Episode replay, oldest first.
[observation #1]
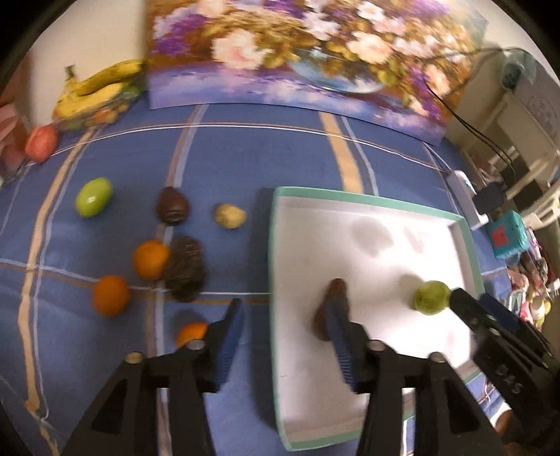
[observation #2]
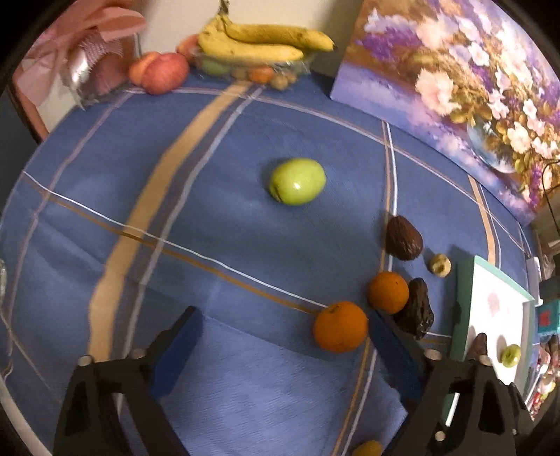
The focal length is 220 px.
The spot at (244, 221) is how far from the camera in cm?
About 17.7 cm from the camera.

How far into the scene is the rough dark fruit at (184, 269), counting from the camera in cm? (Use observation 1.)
It's about 15.6 cm away.

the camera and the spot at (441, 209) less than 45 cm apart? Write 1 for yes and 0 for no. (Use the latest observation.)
1

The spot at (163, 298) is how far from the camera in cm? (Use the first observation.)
16.8 cm, roughly.

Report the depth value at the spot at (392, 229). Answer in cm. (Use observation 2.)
I'd estimate 18.0 cm.

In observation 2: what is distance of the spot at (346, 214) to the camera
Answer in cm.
The camera is 19.4 cm from the spot at (346, 214).

